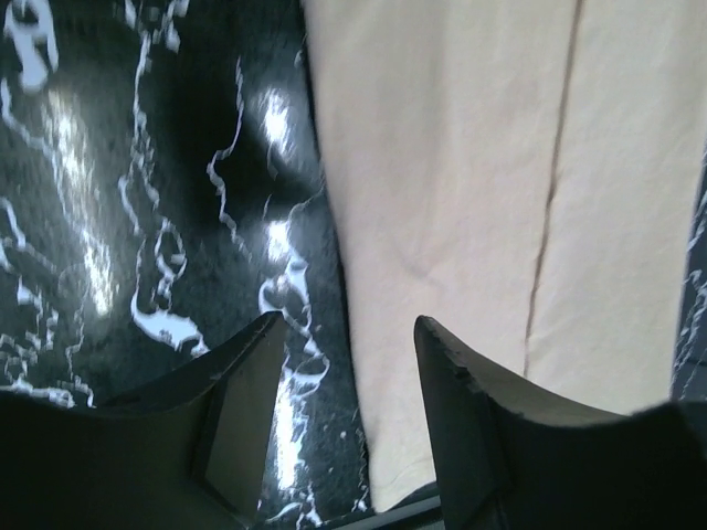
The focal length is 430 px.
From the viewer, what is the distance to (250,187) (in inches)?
7.13

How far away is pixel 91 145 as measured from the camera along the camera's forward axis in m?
0.154

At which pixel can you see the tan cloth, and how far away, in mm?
[464,188], 214 mm

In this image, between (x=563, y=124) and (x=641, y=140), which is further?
(x=641, y=140)

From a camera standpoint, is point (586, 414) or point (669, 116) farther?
point (669, 116)

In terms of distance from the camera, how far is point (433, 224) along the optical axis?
220 mm

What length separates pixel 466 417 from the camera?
87mm

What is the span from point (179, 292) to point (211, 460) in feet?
0.412

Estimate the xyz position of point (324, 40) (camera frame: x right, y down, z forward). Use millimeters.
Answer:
(-12, -89, 167)

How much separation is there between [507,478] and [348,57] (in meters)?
0.161

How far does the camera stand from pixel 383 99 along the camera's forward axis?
18.4cm

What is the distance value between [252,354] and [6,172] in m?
0.119

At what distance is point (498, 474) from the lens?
2.65 inches

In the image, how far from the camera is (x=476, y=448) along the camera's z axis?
8.0 cm

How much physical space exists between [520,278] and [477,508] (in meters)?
0.198

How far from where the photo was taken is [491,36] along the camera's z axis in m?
0.186

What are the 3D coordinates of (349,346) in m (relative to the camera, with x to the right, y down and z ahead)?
(-0.003, 0.043, 0.238)
